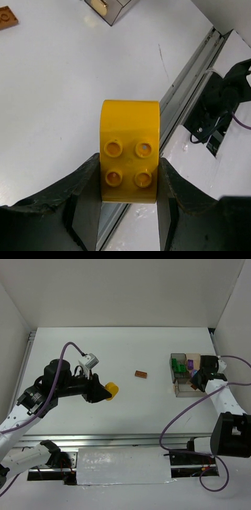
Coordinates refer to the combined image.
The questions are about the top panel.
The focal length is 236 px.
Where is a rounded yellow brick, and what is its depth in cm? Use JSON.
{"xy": [129, 150], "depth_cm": 12.8}
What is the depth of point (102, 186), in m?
0.09
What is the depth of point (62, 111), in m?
0.42
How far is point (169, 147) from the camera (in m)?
0.51
